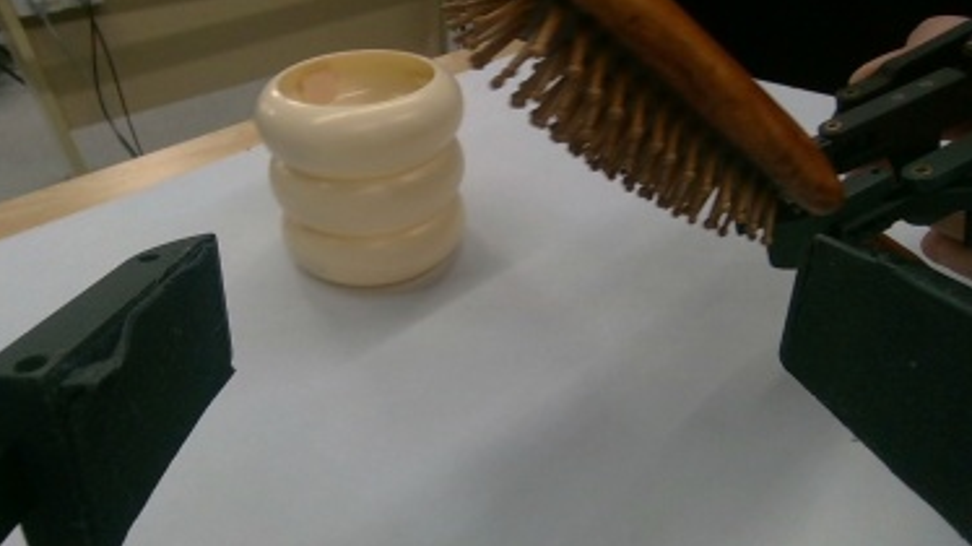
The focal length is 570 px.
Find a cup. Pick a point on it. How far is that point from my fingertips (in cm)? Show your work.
Where the fingertips would meet: pixel (494, 254), depth: about 11.2 cm
Cup: pixel (362, 167), depth: about 25.4 cm
Forward = object depth - fingertip depth = 25.4 - 11.2 = 14.2 cm
Right of the fingertips: about -4.7 cm
Down from the fingertips: about -3.7 cm
Distance = sqrt(forward^2 + right^2 + down^2) = sqrt(14.2^2 + (-4.7)^2 + (-3.7)^2) = 15.4 cm
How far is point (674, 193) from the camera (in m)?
0.167
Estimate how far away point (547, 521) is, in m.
0.197
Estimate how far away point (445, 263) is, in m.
0.317
